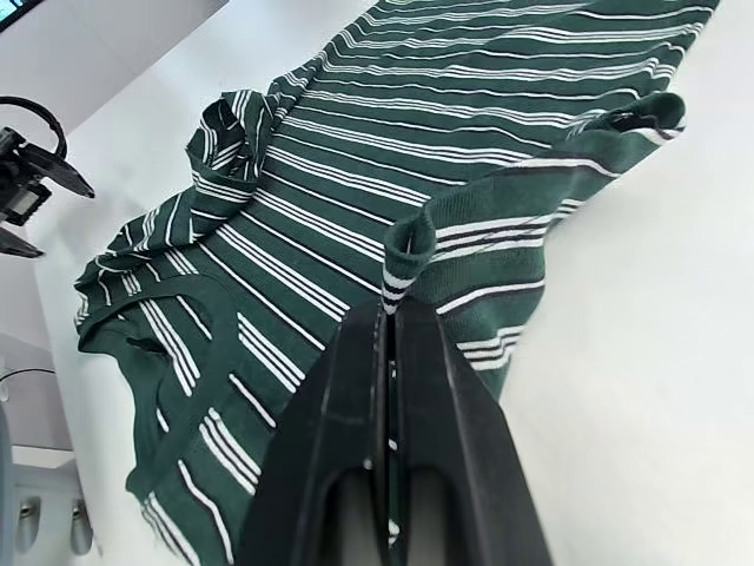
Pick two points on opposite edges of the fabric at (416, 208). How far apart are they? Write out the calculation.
True size ~ 38.2 cm
Endpoints: (132, 389), (701, 28)
Apparent size = sqrt((701 - 132)**2 + (389 - 28)**2) = 674 px
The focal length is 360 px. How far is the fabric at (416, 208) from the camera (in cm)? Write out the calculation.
Depth = focal length * true size / apparent size = 360 * 38.2 / 674 = 20.4 cm
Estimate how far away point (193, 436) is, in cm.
17.6
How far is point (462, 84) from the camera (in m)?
0.244
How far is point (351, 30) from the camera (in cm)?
36.6
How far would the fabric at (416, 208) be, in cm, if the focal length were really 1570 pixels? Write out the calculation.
Depth = focal length * true size / apparent size = 1570 * 38.2 / 674 = 89.0 cm
